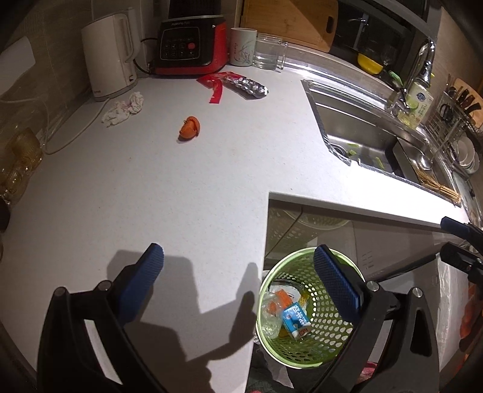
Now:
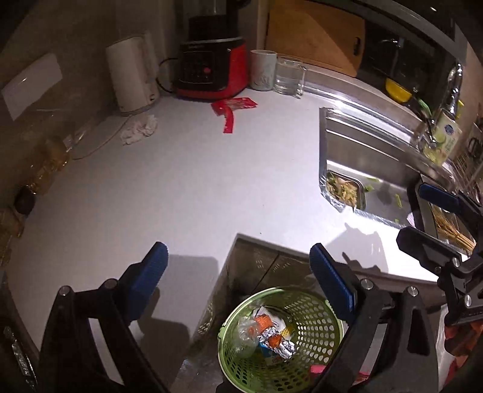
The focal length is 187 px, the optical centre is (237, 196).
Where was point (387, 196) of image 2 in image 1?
[368, 159]
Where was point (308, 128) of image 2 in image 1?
[297, 97]
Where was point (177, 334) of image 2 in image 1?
[236, 320]
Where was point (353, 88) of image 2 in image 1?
[329, 62]
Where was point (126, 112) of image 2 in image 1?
[103, 96]
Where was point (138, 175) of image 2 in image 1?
[134, 152]
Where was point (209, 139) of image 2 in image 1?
[207, 109]
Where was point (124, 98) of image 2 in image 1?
[101, 81]
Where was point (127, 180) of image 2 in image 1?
[122, 160]
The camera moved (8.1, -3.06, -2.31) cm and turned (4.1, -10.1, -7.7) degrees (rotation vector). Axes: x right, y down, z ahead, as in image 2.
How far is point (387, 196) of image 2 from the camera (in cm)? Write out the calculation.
Match in image 1: (368, 159)
Lens distortion: too large to triangulate
Estimated depth ≈ 53.6 cm
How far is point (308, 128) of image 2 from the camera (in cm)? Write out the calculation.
Match in image 1: (297, 97)
Lens distortion: too large to triangulate
Estimated depth ≈ 41.5 cm
